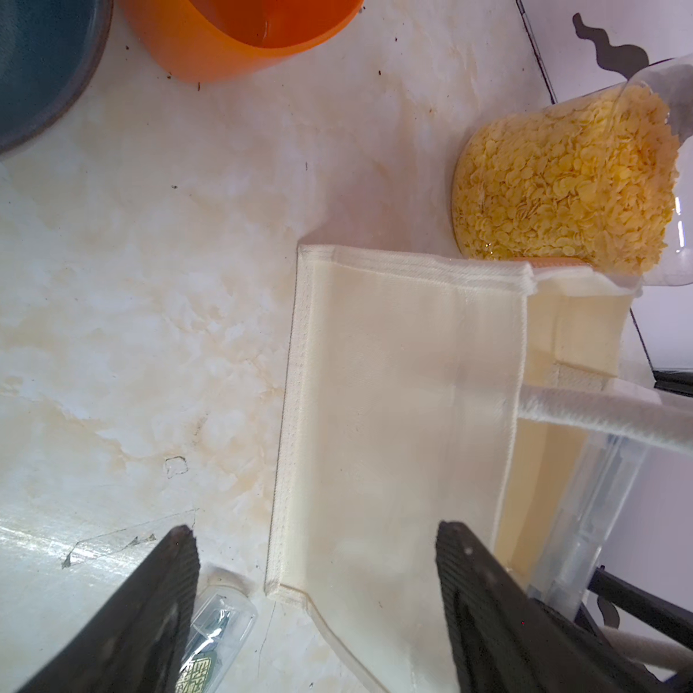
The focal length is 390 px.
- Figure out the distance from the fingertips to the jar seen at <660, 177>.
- About 297 mm from the jar seen at <660, 177>.
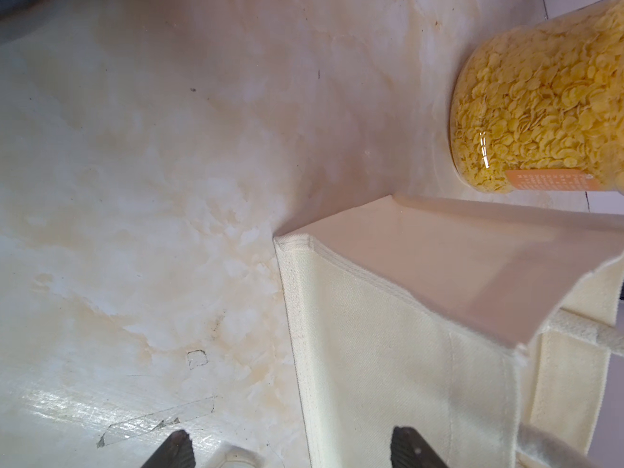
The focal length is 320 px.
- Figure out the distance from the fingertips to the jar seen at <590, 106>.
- About 286 mm from the jar seen at <590, 106>.
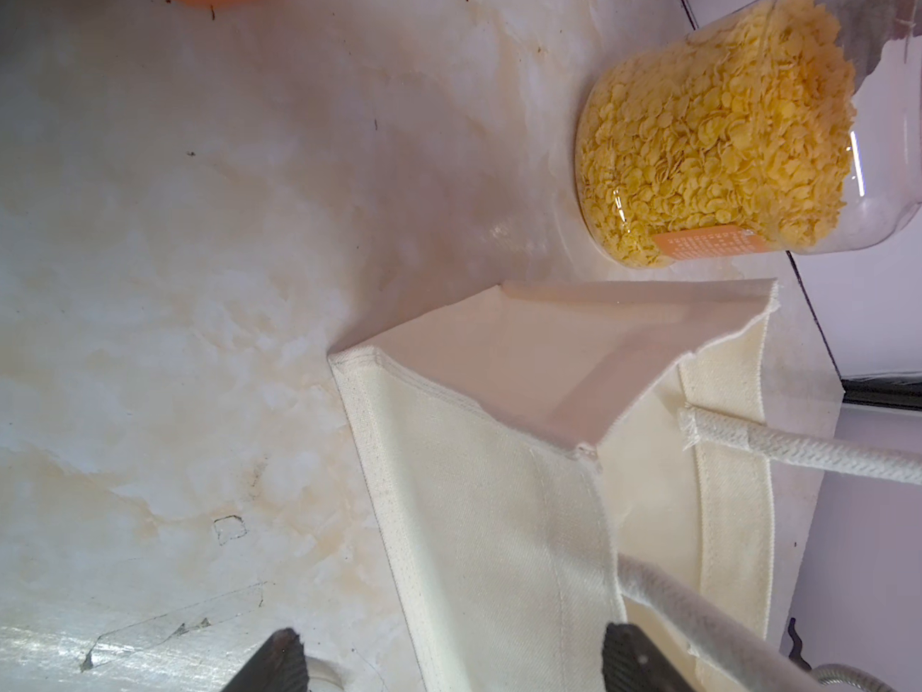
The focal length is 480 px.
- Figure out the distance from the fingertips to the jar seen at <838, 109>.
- About 289 mm from the jar seen at <838, 109>.
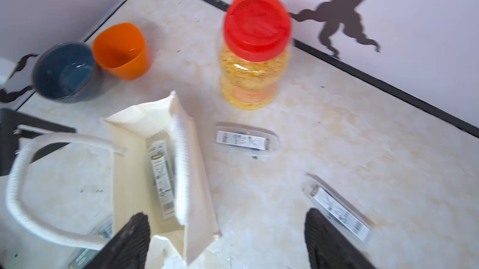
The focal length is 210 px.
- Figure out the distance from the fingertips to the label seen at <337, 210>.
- About 388 mm from the label seen at <337, 210>.
